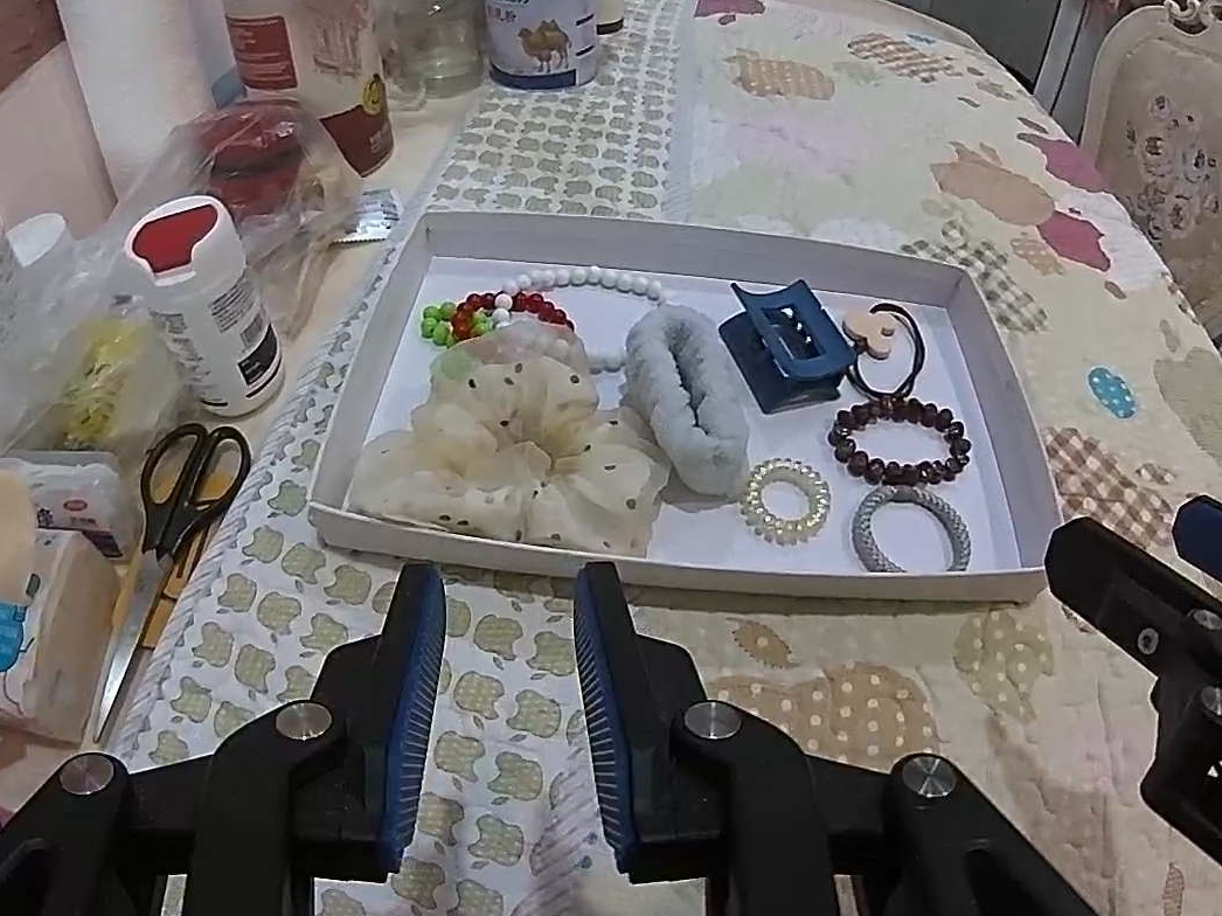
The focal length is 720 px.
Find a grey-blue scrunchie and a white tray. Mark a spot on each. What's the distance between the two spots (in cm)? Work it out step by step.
Grey-blue scrunchie: at (686, 391), depth ≈ 30.5 cm
White tray: at (998, 421), depth ≈ 32.2 cm
Gap across the image ≈ 18.6 cm
Depth gap = 32.2 - 30.5 = 1.7 cm
Distance = √(gap across the image² + depth gap²) = √(18.6² + 1.7²) = 18.7 cm
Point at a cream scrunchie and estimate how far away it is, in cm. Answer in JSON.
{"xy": [513, 467], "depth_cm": 29.4}
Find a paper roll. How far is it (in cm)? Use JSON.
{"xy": [139, 25], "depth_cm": 34.8}
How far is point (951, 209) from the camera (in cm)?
46.5
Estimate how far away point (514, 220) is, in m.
0.410
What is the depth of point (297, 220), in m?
0.408
